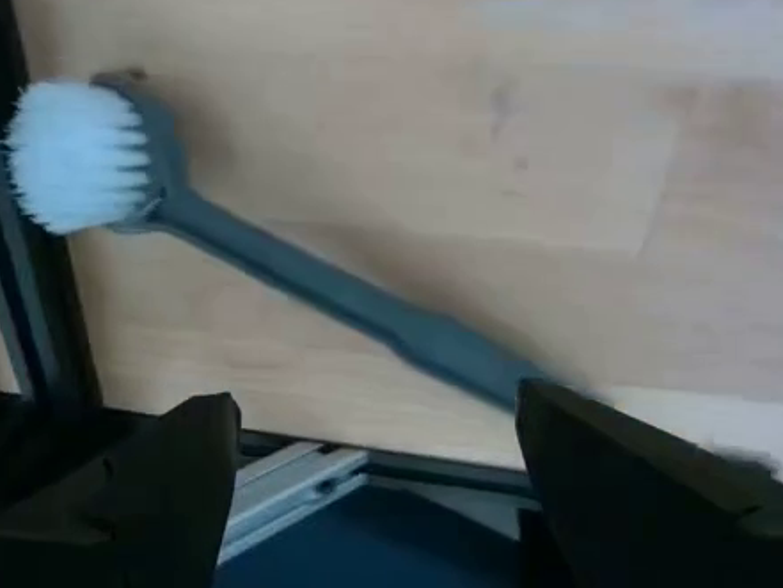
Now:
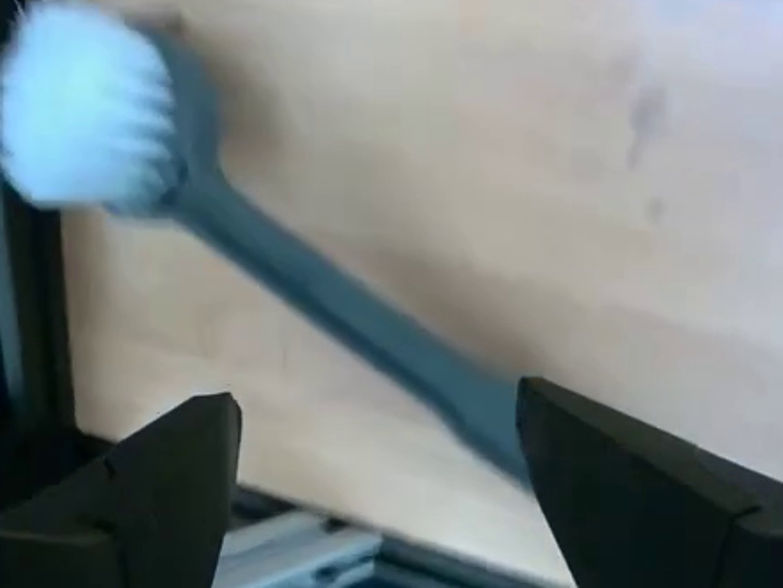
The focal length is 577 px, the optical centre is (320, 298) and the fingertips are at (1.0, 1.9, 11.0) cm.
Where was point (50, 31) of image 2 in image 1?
[52, 103]
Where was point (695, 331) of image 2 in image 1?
[561, 250]
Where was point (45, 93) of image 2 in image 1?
[48, 150]
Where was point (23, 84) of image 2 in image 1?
[31, 146]
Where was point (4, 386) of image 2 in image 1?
[44, 382]
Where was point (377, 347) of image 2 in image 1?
[335, 303]
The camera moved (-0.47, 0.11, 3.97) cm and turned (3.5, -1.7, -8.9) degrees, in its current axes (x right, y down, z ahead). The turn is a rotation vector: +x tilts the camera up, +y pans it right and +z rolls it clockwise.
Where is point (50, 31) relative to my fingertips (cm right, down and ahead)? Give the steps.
In image 1: (52, 103)
Lens distortion: small
Corrected for the turn = (52, 103) rotated by (-3.5, 1.7, 8.9) degrees = (107, 107)
Parallax in y = 107 − 31 = 76 px
Pixels from centre = 107 − 298 = -191 px
Depth = (focal length × move down − pixels from centre × move ahead) / parallax = (577 × 0.11 − (-191) × 3.97) / 76 = (63.47 − (-758.27)) / 76 = 821.74 / 76 = 10.8 cm
Right of the camera = (x − centre x) × depth / focal length = (50 − 320) × 10.8 / 577 = -5.1 cm
Down from the camera = (y − centre y) × depth / focal length = (31 − 298) × 10.8 / 577 = -5.0 cm
Offset = (right, down, depth) − fingertips = (-5.1, -5.0, 10.8) − (1.0, 1.9, 11.0) = (-6.1, -6.9, -0.2) cm
If I closed now, would that point be between the fingertips? no
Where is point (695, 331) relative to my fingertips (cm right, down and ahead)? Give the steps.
In image 1: (561, 250)
Lens distortion: small
Corrected for the turn = (561, 250) rotated by (-3.5, 1.7, 8.9) degrees = (583, 324)
Parallax in x = 583 − 695 = -112 px
Pixels from centre = 583 − 320 = 263 px
Depth = (focal length × move right − pixels from centre × move ahead) / parallax = (577 × (-0.47) − 263 × 3.97) / (-112) = (-271.19 − 1044.11) / (-112) = -1315.3 / (-112) = 11.7 cm
Right of the camera = (x − centre x) × depth / focal length = (695 − 320) × 11.7 / 577 = 7.6 cm
Down from the camera = (y − centre y) × depth / focal length = (331 − 298) × 11.7 / 577 = 0.7 cm
Offset = (right, down, depth) − fingertips = (7.6, 0.7, 11.7) − (1.0, 1.9, 11.0) = (6.6, -1.2, 0.7) cm
If I closed now, would that point be between the fingertips? no
